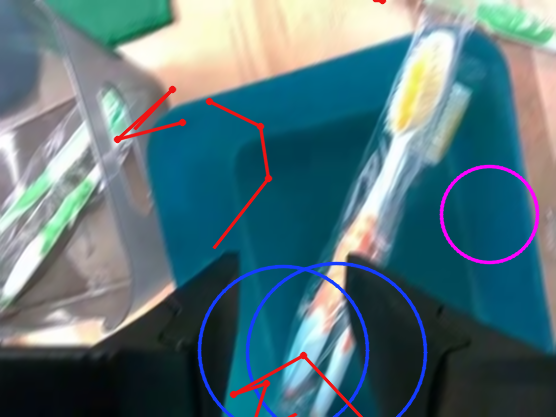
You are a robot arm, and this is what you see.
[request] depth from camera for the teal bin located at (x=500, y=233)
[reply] About 148 millimeters.
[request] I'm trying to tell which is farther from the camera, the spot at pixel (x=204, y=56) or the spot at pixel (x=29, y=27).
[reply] The spot at pixel (x=204, y=56).
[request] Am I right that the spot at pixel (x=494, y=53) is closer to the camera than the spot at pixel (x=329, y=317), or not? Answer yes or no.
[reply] Yes.
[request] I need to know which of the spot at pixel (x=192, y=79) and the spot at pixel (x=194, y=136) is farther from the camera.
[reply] The spot at pixel (x=192, y=79).
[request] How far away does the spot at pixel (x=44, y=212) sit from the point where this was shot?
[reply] About 229 millimeters.
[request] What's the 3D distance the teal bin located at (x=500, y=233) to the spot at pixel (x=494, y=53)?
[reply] About 68 millimeters.
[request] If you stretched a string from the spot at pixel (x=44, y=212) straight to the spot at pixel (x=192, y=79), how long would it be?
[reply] About 126 millimeters.
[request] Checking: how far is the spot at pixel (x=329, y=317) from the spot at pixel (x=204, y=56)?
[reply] About 155 millimeters.
